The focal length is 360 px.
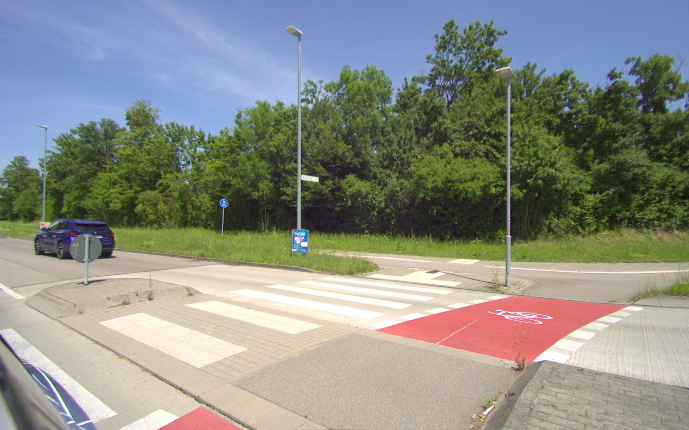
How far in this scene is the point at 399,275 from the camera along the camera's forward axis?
1069 cm

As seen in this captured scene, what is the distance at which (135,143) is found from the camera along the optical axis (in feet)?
152

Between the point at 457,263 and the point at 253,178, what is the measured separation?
720 inches

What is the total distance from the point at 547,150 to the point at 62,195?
263ft

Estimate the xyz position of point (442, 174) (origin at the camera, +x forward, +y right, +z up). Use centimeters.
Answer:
(1856, 534, 196)

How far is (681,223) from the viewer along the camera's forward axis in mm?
17686

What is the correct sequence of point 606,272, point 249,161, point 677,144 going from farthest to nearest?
point 249,161 → point 677,144 → point 606,272

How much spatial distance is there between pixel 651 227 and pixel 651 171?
2.77 metres

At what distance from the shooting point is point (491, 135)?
21210 millimetres

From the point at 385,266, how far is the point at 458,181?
24.2 ft

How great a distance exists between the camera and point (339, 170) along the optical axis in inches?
928

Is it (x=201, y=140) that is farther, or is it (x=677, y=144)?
(x=201, y=140)

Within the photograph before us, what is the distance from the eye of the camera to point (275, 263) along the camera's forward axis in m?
13.0

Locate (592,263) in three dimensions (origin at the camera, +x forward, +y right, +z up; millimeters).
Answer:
(12893, 9127, -1753)

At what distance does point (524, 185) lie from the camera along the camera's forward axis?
1765cm

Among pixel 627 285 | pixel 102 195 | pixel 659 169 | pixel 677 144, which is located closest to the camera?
pixel 627 285

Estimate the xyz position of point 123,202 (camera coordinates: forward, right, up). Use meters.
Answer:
(42.57, -25.59, 1.35)

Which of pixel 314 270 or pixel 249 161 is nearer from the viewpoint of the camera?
pixel 314 270

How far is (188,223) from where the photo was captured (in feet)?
121

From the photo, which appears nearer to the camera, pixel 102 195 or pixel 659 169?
pixel 659 169

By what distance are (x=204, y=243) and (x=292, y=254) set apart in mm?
5266

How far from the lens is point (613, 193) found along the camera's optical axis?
57.9ft

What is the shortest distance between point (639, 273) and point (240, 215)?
28076mm
